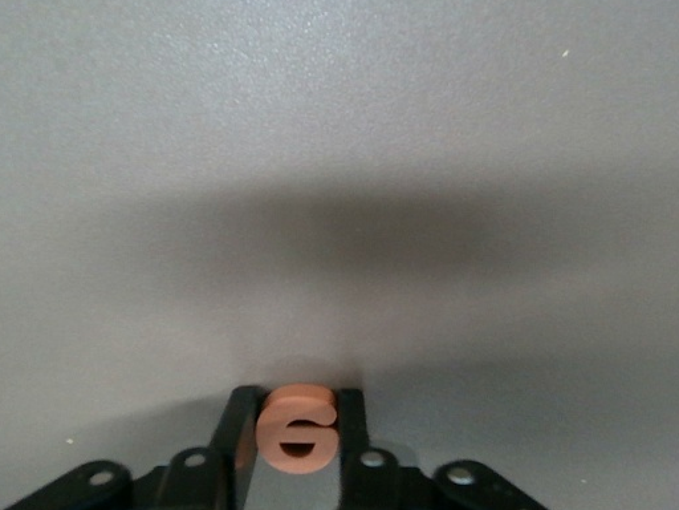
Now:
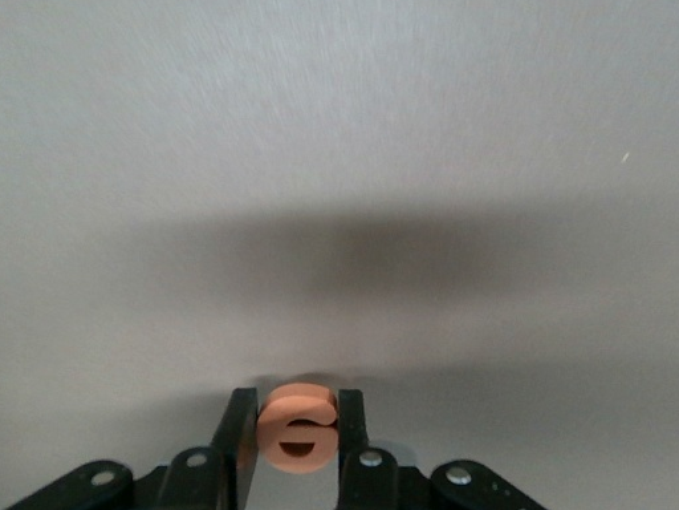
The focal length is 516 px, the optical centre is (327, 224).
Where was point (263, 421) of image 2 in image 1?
moved
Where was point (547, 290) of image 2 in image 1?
[482, 212]
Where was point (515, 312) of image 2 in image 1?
[448, 240]
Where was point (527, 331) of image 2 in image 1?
[463, 261]
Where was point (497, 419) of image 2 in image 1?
[436, 362]
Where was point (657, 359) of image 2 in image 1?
[611, 285]
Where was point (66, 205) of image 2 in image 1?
out of view
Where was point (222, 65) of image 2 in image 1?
out of view
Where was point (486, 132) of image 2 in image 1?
[400, 30]
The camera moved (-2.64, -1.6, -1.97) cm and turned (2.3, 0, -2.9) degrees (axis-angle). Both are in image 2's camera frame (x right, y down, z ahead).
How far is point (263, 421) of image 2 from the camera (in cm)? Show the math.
Match in image 1: it moved, so can't triangulate
Depth by eye ≈ 15.0 cm
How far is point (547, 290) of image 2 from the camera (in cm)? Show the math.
Match in image 1: (482, 212)
Lens distortion: small
With the camera's turn undone = (482, 212) rotated by (-2.3, 0, 2.9) degrees = (482, 241)
Shift in x = 482 - 547 = -65 px
Pixels from centre = 482 - 327 = 155 px
Depth = (focal length · move right - pixels from centre · move ahead) / shift = (516 · (-2.64) - 155 · (-1.97)) / (-65) = (-1362.24 - (-305.35)) / (-65) = -1056.89 / (-65) = 16.3 cm
